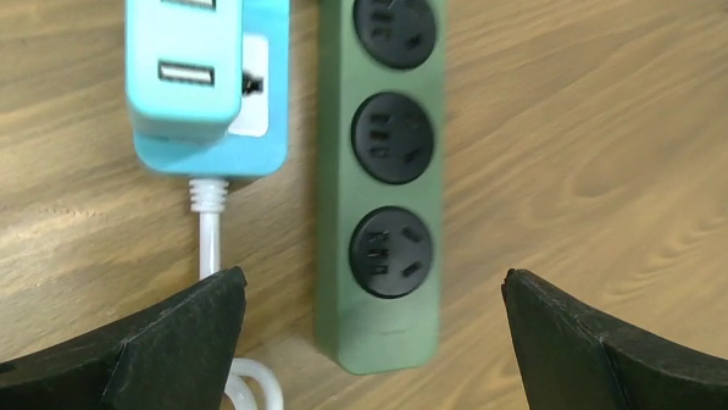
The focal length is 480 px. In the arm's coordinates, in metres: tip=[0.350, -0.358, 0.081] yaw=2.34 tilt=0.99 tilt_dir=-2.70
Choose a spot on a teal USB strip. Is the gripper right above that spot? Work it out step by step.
Teal USB strip: pixel (271, 122)
Going straight down, the gripper lands at: (338, 272)
Error right in the image ≈ -0.027 m
Error up in the image ≈ 0.053 m
Image right, in the arm's axes = (cos(yaw), sin(yaw)) = (cos(2.34), sin(2.34)) = (-0.696, 0.718)
Image up, in the arm's axes = (-sin(yaw), cos(yaw)) = (-0.718, -0.696)
Move = error right × image right + error up × image up = -0.027 × (-0.696, 0.718) + 0.053 × (-0.718, -0.696) = (-0.019, -0.056) m
Goal = tip + move = (0.350, -0.358) + (-0.019, -0.056) = (0.331, -0.414) m
Distance to move = √((-0.019)² + (-0.056)²) = 0.059 m
Lined up (within 0.02 m)? 0.059 ≥ 0.02, so no
